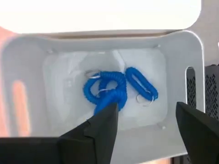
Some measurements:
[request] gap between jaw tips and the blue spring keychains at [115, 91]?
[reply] about 8.8 cm
